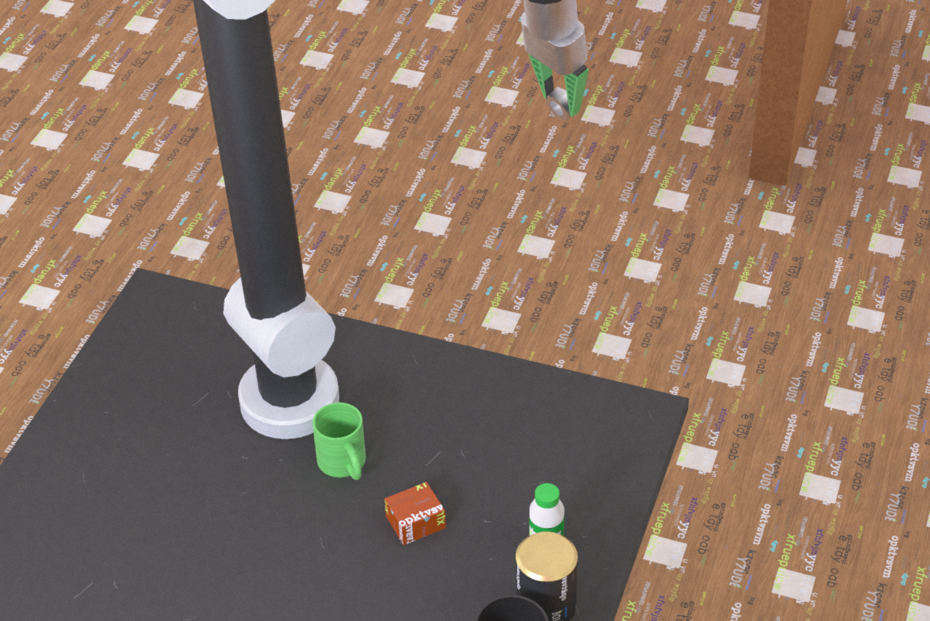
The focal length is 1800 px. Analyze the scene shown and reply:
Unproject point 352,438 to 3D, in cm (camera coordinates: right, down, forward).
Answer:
(-14.6, 16.7, 234.3)

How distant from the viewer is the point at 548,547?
215.8 cm

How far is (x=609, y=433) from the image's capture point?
2.43m

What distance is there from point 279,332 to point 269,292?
0.06 metres

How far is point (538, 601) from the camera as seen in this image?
7.077 ft

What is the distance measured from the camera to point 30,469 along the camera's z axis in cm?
240.7

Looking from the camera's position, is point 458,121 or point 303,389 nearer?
point 303,389

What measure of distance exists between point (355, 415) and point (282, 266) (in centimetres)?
24.5

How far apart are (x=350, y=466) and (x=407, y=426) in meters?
0.12

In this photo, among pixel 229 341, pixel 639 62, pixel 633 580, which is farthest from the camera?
pixel 639 62

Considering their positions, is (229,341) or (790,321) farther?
(790,321)

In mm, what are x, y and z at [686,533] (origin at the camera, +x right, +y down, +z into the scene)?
(423, 425, 3431)

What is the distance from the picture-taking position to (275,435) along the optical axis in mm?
2429

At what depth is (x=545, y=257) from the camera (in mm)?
3988

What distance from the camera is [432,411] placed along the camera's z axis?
2467mm

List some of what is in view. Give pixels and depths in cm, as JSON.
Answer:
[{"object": "bottle", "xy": [546, 510], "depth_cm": 222.5}, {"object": "nut", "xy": [559, 103], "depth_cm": 244.7}]

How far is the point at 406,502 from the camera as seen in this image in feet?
7.56

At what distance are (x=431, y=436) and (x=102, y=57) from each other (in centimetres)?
243.2
